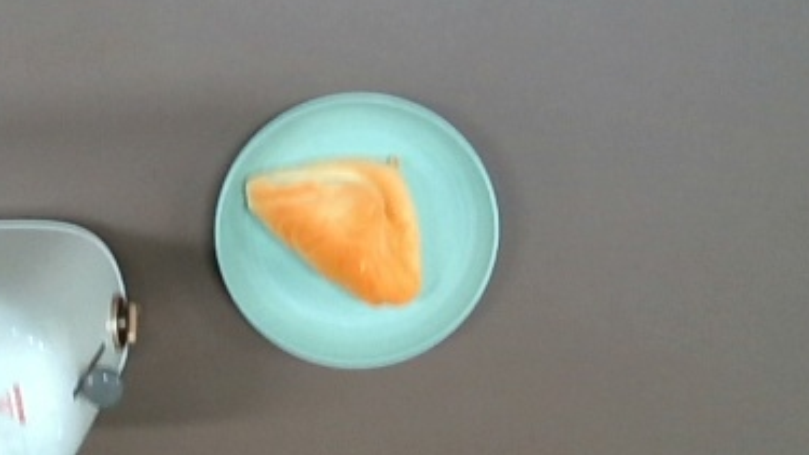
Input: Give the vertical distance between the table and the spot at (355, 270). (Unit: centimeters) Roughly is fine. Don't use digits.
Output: Four centimetres
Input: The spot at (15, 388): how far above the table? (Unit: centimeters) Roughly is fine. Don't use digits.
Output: Sixteen centimetres
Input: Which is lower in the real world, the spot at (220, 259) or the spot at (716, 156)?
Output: The spot at (716, 156)
